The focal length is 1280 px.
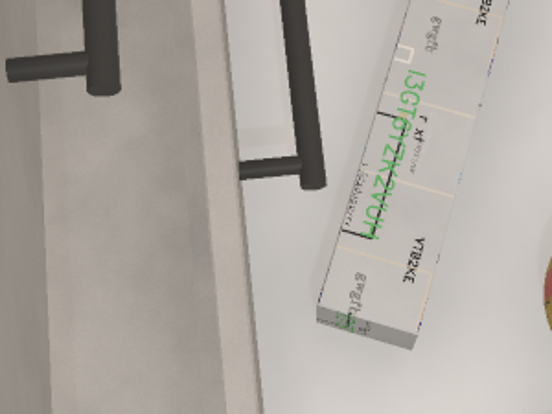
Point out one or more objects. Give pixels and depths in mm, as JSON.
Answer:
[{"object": "box", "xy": [422, 131], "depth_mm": 564}]

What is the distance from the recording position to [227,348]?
453mm

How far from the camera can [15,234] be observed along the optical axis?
1.307 feet

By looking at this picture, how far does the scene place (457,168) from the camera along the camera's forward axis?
0.559 meters

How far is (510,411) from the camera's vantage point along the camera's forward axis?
564mm

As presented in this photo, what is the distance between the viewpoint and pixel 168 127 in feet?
1.938
